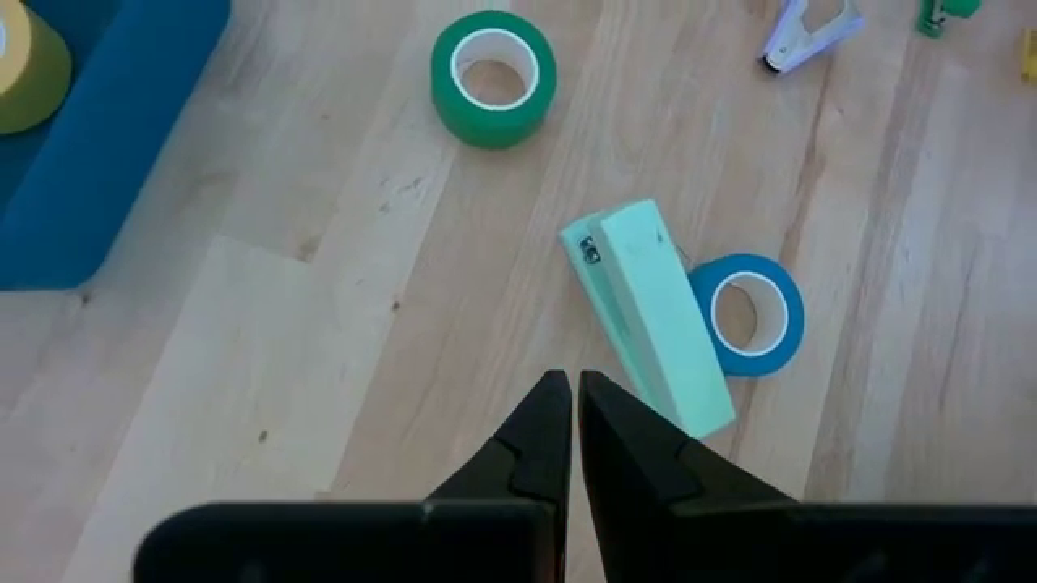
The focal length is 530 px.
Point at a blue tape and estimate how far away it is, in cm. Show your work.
Pixel: (742, 269)
Endpoints: (733, 255), (775, 370)
Apparent size = sqrt((775 - 733)^2 + (370 - 255)^2) = 122 px
Actual size ≈ 6.1 cm
Depth = focal length * actual size / apparent size = 530 * 6.1 / 122 = 26.5 cm
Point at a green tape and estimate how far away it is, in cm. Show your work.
Pixel: (491, 34)
Endpoints: (431, 80), (556, 80)
Apparent size = 556 - 431 = 125 px
Actual size ≈ 6.1 cm
Depth = focal length * actual size / apparent size = 530 * 6.1 / 125 = 25.9 cm
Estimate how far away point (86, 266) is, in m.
0.23
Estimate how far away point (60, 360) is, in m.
0.23
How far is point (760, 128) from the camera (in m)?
0.30
